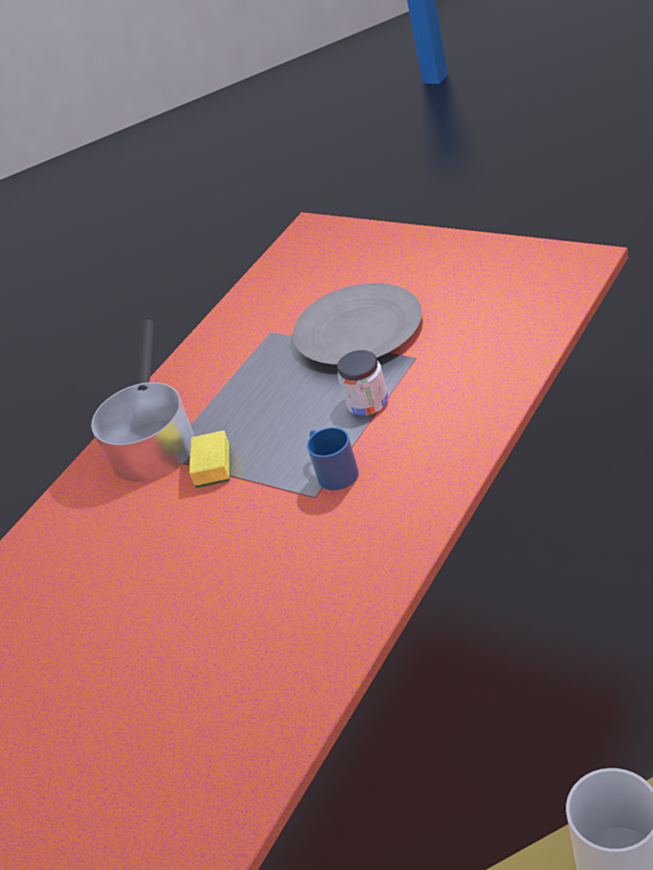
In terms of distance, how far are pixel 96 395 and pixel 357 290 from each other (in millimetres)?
1500

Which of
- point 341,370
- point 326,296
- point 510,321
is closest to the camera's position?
point 341,370

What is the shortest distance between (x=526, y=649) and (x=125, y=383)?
5.434ft

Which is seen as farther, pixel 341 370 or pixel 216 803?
pixel 341 370

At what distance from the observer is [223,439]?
6.997ft

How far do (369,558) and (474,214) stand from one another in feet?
7.588

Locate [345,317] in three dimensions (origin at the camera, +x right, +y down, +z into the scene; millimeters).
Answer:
(39, -237, 2387)

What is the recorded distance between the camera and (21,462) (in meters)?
3.526

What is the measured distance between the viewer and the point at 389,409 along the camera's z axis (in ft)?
7.065

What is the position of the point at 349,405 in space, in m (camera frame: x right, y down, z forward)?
(0.041, -0.053, 2.150)

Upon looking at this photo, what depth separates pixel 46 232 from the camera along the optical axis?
4569mm

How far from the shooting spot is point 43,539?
2109 millimetres

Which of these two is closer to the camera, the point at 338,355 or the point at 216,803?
the point at 216,803

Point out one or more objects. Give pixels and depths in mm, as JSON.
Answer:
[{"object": "mug", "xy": [332, 458], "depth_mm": 1975}, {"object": "pot", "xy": [141, 421], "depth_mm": 2271}]

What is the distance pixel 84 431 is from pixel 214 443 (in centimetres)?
153.2

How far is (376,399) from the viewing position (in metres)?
2.129

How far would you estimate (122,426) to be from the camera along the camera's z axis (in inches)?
88.68

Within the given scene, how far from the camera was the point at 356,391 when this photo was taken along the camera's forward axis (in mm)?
2109
